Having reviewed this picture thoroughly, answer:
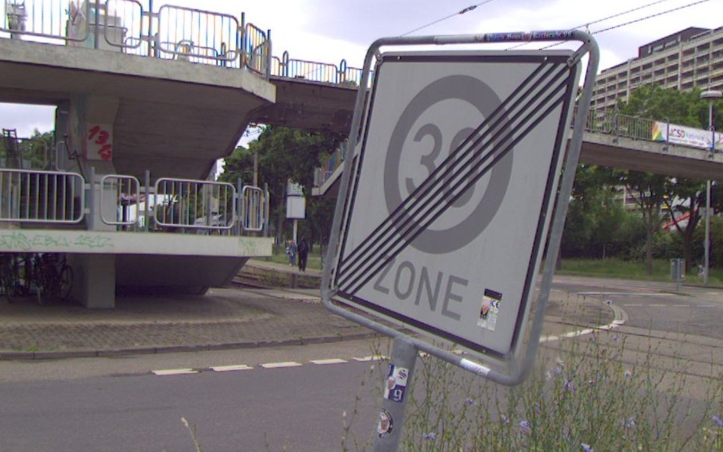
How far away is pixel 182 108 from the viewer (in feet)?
50.0

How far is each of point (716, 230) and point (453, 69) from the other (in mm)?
72808

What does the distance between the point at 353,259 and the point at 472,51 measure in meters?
0.75

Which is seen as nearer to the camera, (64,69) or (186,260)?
(64,69)

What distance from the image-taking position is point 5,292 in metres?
15.0

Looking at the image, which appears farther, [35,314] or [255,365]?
[35,314]

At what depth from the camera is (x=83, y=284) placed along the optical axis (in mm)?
13939

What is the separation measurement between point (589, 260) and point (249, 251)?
214ft

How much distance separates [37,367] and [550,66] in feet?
25.2

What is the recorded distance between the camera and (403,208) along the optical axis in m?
2.37

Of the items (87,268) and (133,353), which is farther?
(87,268)

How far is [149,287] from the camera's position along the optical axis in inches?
707

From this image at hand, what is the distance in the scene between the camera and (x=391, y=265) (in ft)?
7.80

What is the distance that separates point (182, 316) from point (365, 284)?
36.3 ft

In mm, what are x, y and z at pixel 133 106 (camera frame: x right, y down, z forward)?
(-4560, -2283, 14909)

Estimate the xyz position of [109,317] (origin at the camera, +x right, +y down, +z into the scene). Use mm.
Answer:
(-4150, 1444, 12148)

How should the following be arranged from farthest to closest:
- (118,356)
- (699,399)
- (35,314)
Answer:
(35,314)
(118,356)
(699,399)

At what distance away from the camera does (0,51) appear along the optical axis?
455 inches

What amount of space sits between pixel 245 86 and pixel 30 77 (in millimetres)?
3791

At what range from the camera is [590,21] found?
2.02 m

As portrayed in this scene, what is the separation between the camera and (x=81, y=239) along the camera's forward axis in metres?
12.1

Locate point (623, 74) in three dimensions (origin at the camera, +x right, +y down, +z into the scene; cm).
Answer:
(68, -38, 200)

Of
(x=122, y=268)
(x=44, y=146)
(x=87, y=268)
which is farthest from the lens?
(x=44, y=146)
